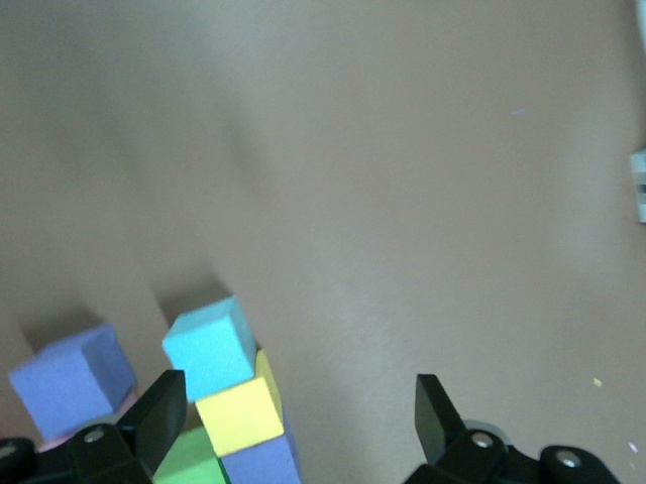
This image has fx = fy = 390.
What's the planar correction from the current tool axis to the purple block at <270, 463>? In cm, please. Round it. 4 cm to the left, 14 cm down
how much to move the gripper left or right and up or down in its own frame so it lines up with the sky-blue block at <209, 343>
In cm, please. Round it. 8 cm to the left, 3 cm down
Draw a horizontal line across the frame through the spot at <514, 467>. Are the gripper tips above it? yes
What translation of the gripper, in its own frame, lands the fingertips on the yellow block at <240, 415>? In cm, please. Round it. 6 cm to the left, 10 cm down, 16 cm forward
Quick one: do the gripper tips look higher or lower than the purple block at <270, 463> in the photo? higher
